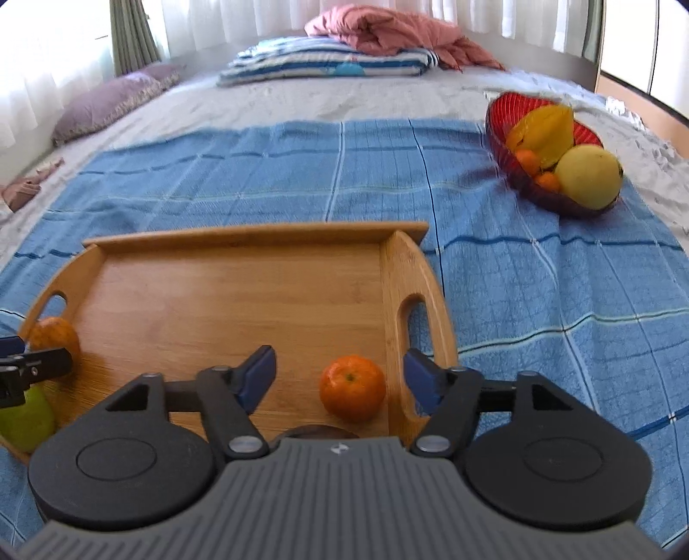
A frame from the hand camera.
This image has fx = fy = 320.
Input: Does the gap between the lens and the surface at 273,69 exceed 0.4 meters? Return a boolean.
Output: True
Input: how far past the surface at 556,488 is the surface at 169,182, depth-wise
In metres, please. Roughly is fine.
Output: 0.35
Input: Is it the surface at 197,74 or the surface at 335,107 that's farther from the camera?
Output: surface at 197,74
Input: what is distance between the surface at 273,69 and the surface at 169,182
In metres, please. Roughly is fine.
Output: 0.68
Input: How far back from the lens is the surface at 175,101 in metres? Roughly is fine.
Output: 0.87
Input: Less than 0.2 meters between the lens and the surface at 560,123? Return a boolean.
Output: False
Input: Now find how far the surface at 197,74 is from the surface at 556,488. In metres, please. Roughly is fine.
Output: 1.74
